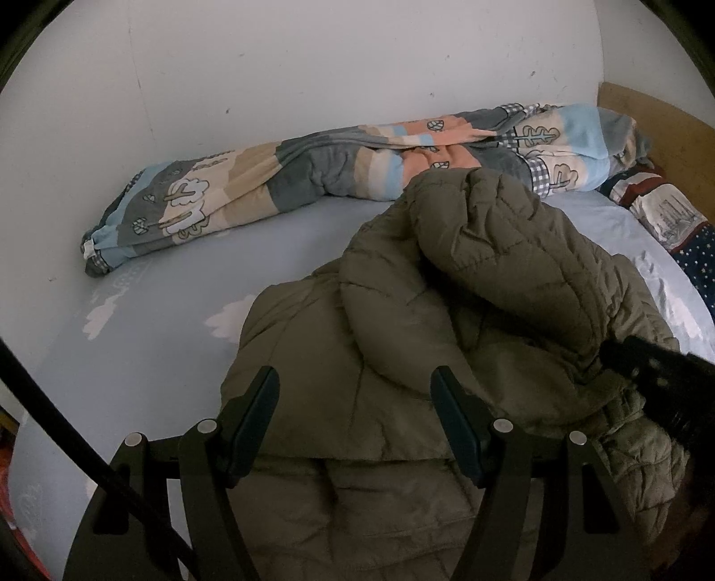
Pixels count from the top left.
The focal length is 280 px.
Query: Depth reading at point (x=368, y=437)?
Result: about 14.6 centimeters
Query: Estimate the distance that separates point (x=271, y=307) and point (x=183, y=348).
Result: about 17.8 centimeters
Query: Are the camera and point (x=472, y=464) separated by more than 4.9 centimeters? Answer yes or no.
Result: yes
Query: How far into the scene is point (x=183, y=348), counting from the camera?
Result: about 31.5 centimeters
Query: Give me the range from the camera to point (x=271, y=307).
Result: about 24.9 centimeters
Query: Which is closer: point (x=277, y=456), point (x=548, y=303)?
Result: point (x=548, y=303)
